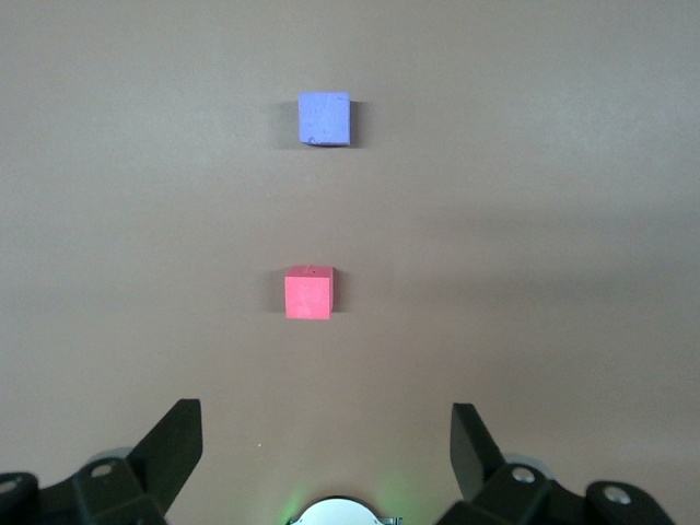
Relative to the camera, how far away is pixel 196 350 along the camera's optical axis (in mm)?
656

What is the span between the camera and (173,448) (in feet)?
0.417

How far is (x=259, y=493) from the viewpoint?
714 mm

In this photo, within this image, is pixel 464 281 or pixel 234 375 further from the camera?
pixel 234 375

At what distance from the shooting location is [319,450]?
69.1cm

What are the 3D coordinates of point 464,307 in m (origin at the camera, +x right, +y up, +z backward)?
(0.164, -0.060, -0.629)

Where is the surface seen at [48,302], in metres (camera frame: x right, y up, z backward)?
(-0.467, -0.054, -0.643)

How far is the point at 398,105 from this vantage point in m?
0.568

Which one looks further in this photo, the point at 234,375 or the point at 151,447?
the point at 234,375

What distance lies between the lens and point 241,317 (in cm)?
64.2

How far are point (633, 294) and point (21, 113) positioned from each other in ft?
2.975

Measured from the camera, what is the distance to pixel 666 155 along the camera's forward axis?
0.572 metres

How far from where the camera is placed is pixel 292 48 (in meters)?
0.555

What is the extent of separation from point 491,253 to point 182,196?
1.477 ft

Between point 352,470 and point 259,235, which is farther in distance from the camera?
point 352,470

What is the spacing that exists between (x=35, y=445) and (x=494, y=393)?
75.9 centimetres

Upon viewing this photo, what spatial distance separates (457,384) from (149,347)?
48.3 cm

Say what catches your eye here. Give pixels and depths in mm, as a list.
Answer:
- pinkish-red cube (308,293): 569 mm
- purple-blue cube (325,119): 519 mm
